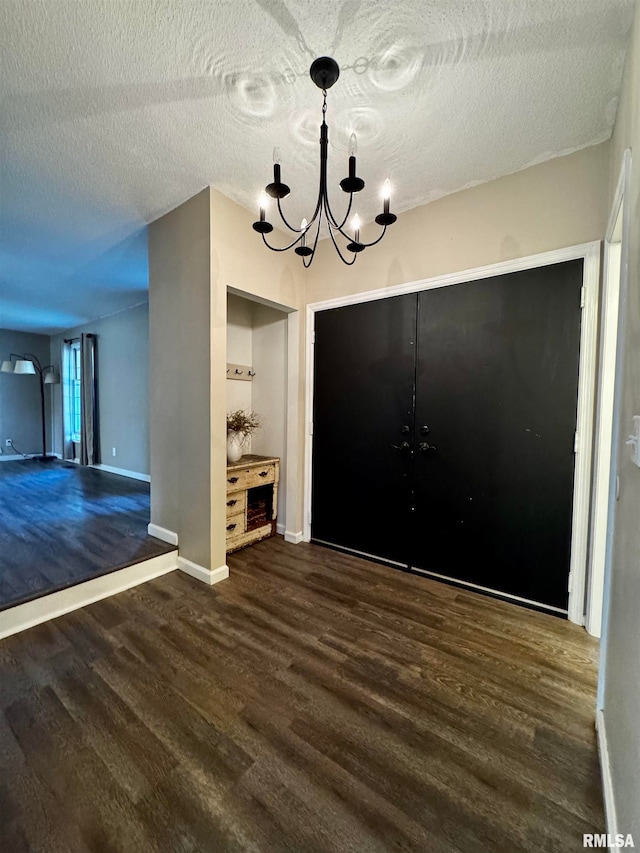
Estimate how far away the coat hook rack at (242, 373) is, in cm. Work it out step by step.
Opposite edges: (226, 371), (255, 374)
Real size ≈ 30.0 cm
Size in pixels = √((255 - 226)² + (374 - 371)²) = 29 px
Focal length ≈ 340 px
Distance = focal length · real size / size in pixels = 340 · 30.0 / 29 = 351.7 cm
